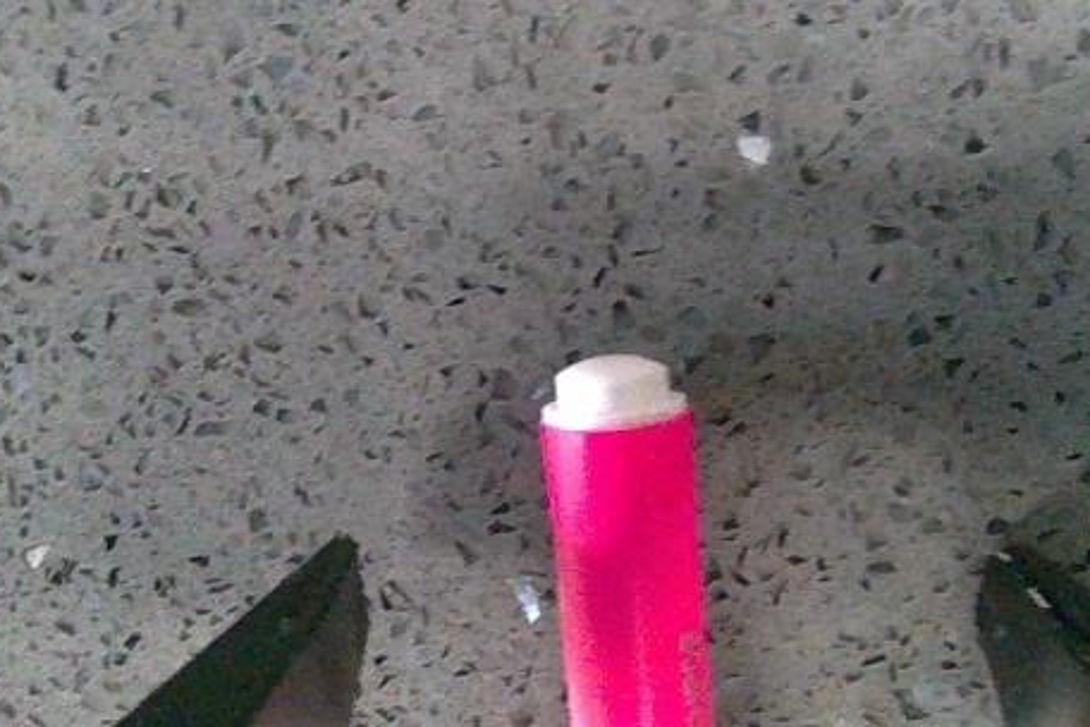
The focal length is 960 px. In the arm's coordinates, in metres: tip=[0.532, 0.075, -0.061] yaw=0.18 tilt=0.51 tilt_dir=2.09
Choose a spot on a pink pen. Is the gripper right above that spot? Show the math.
Pink pen: at (617, 450)
Spot straight below the gripper: (654, 569)
Gap right in the picture ≈ -0.004 m
Gap up in the picture ≈ 0.014 m
Picture right, in the arm's axes = (cos(yaw), sin(yaw)) = (cos(0.18), sin(0.18)) = (0.984, 0.179)
Picture up, in the arm's axes = (-sin(yaw), cos(yaw)) = (-0.179, 0.984)
Move = gap right × picture right + gap up × picture up = -0.004 × (0.984, 0.179) + 0.014 × (-0.179, 0.984) = (-0.006, 0.013) m
Goal = tip + move = (0.532, 0.075) + (-0.006, 0.013) = (0.526, 0.088) m
Distance to move = √((-0.006)² + 0.013²) = 0.014 m
Lined up (within 0.02 m)? 0.014 < 0.02, so yes
